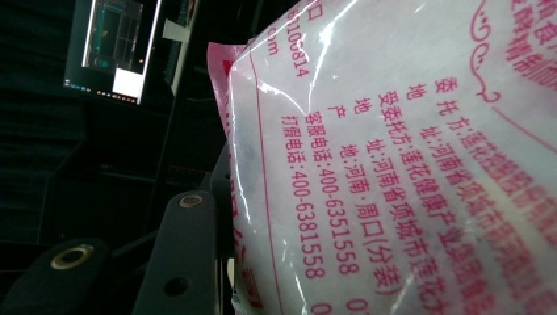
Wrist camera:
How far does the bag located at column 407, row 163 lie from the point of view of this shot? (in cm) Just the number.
8.1
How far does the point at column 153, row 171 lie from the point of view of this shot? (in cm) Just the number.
184.7
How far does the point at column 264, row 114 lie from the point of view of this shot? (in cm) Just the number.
9.2
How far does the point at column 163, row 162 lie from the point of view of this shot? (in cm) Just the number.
110.9
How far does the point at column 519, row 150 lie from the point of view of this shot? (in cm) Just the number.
7.4
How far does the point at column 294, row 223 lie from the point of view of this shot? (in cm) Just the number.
7.5
